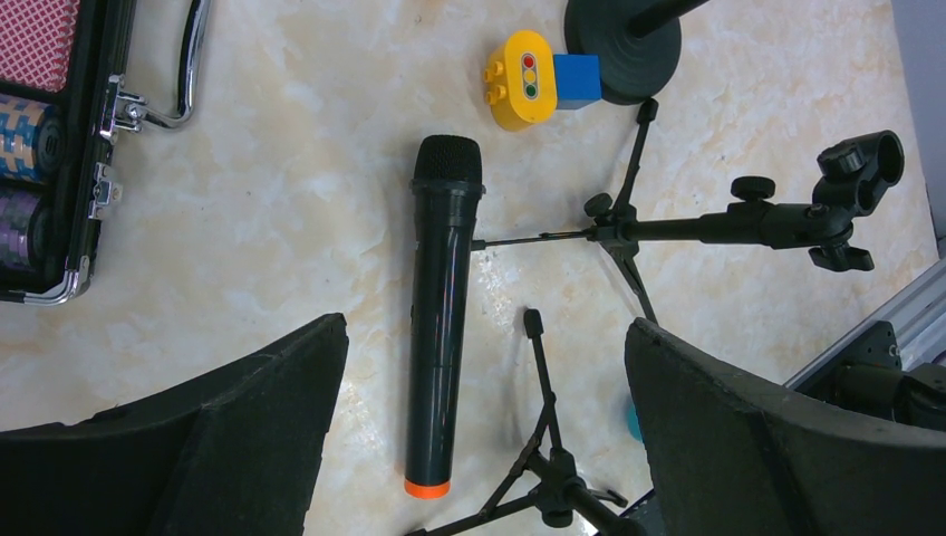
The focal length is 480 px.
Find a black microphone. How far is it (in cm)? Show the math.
Position in the image: (447, 189)
Endpoints: (441, 496), (448, 136)
Apparent span = √((448 - 441)² + (496 - 136)²) = 360 px
Real span ≈ 23.9 cm
Depth = focal length · real span / apparent span = 480 · 23.9 / 360 = 31.9 cm
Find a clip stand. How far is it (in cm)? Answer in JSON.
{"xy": [560, 496], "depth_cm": 30.4}
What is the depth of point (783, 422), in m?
0.072
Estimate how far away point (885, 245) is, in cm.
56.2
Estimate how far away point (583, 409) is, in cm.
40.7
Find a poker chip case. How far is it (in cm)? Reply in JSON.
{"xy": [70, 106], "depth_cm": 23.2}
